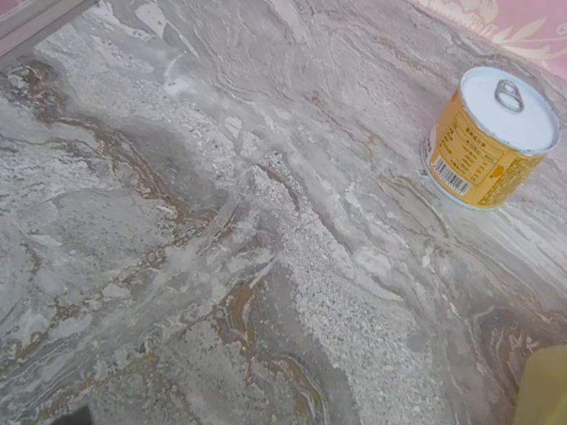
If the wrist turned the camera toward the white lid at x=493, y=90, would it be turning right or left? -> right
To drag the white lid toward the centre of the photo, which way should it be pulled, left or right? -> left
